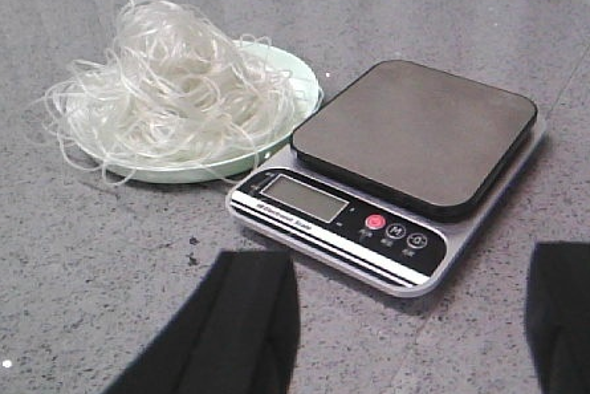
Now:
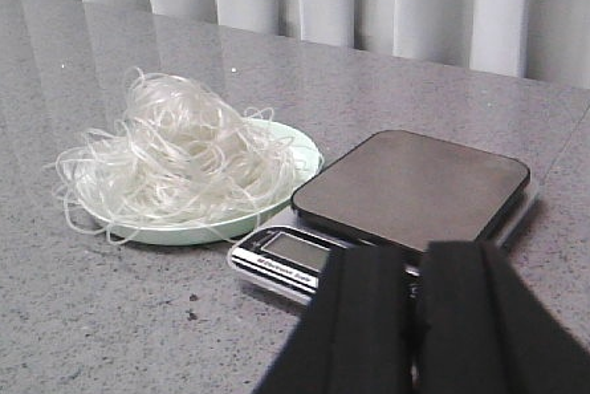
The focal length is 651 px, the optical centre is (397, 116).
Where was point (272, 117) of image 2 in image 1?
[270, 42]
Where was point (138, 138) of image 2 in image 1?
[130, 71]
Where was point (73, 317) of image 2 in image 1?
[73, 261]
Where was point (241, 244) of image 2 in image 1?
[240, 187]
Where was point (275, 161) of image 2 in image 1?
[272, 95]
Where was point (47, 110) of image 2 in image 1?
[34, 26]
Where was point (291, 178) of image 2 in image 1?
[290, 112]
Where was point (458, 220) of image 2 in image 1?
[461, 166]
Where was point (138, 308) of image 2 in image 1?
[138, 252]
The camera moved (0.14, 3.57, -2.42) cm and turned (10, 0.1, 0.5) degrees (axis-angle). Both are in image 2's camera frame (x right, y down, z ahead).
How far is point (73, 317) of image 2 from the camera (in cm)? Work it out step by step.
Match in image 1: (73, 261)
Lens distortion: small
With the camera's turn undone = (73, 261) rotated by (-10, -0.1, -0.5) degrees = (55, 390)
Disparity in y = 390 - 317 = 73 px
Pixels from centre = 390 - 116 = 274 px
Depth = (focal length * move down - pixels from centre * move ahead) / disparity = (651 * 3.57 - 274 * (-2.42)) / 73 = (2324.07 - (-663.08)) / 73 = 2987.15 / 73 = 40.9 cm
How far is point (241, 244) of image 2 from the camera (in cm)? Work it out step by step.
Match in image 1: (240, 187)
Lens distortion: small
With the camera's turn undone = (240, 187) rotated by (-10, -0.1, -0.5) degrees = (234, 307)
Disparity in y = 307 - 244 = 63 px
Pixels from centre = 307 - 116 = 191 px
Depth = (focal length * move down - pixels from centre * move ahead) / disparity = (651 * 3.57 - 191 * (-2.42)) / 63 = (2324.07 - (-462.22)) / 63 = 2786.29 / 63 = 44.2 cm
